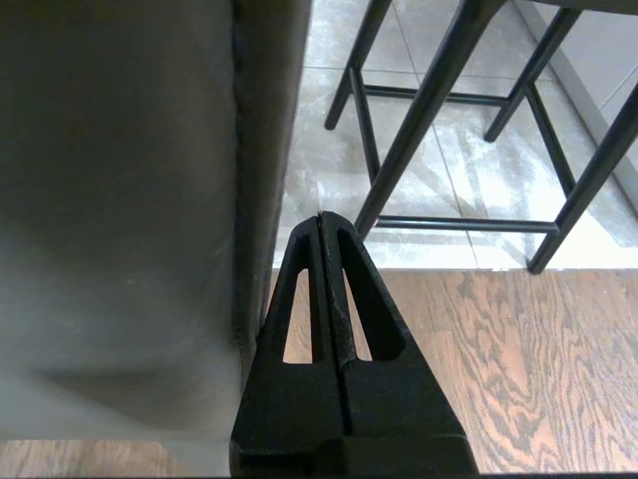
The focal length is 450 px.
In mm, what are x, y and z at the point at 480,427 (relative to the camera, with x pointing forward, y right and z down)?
(748, 263, 308)

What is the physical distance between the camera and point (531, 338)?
85.1cm

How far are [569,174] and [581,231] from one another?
0.254 meters

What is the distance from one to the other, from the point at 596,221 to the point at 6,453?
3.932 ft

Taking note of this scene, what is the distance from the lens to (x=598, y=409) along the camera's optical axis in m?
0.799

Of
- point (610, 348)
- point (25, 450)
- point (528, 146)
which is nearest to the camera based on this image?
point (25, 450)

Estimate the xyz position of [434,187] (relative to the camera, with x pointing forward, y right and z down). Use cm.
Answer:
(101.7, 25.4, -11.5)

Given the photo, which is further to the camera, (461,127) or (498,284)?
(461,127)

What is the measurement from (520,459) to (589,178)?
457mm

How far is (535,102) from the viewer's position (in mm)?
917

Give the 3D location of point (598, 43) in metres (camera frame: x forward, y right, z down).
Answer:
(1.100, 0.654, -0.460)

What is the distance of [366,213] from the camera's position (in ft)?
2.475

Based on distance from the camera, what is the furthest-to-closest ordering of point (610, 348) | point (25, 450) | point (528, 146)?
point (528, 146), point (610, 348), point (25, 450)

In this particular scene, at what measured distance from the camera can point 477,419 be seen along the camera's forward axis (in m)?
0.754

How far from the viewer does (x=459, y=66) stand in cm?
55.5

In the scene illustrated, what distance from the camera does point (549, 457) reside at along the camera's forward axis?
0.741 meters

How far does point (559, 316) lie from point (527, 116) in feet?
1.884

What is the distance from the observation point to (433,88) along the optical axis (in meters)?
0.579

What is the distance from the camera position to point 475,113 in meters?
1.185

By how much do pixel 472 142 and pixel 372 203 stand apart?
0.511 metres

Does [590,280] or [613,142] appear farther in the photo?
[590,280]

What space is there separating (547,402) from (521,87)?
24.60 inches
